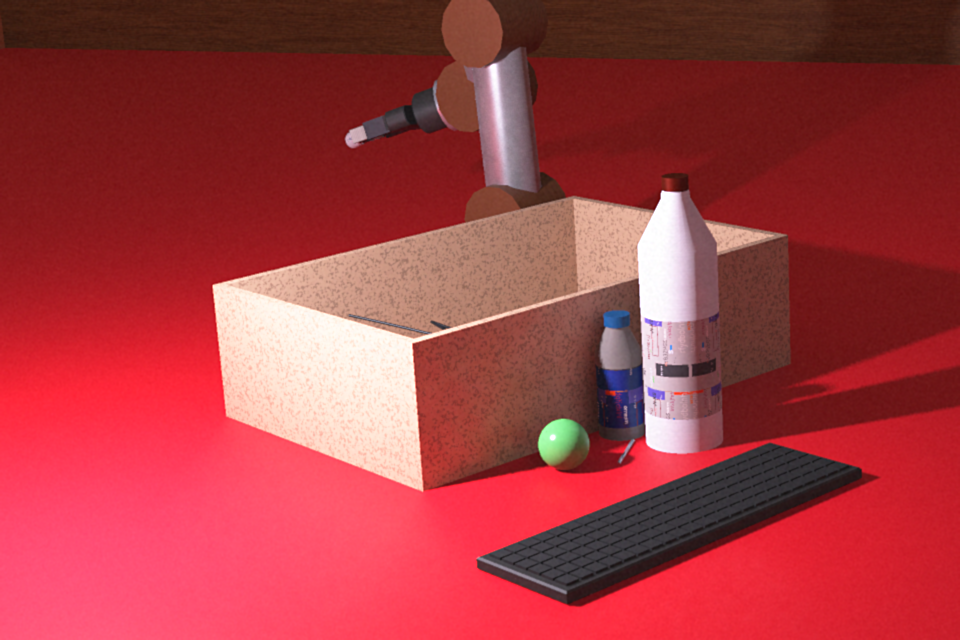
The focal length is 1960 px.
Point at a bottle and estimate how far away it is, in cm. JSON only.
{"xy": [619, 380], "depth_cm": 224.6}
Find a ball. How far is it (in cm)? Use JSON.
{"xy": [563, 444], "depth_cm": 215.2}
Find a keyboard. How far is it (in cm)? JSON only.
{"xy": [665, 522], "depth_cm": 197.4}
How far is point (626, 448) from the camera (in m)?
2.230
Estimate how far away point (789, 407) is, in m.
2.342
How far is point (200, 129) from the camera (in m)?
4.511
